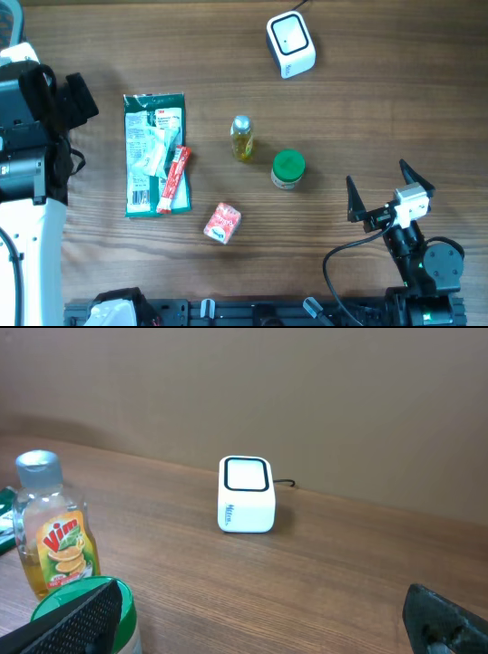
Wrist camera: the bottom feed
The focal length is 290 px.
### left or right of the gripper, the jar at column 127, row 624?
Left

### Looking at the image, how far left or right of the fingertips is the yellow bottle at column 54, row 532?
Left 19.2 cm

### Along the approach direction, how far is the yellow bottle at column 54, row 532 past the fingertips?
About 15.4 cm

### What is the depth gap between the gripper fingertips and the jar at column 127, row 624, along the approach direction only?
About 8.1 cm

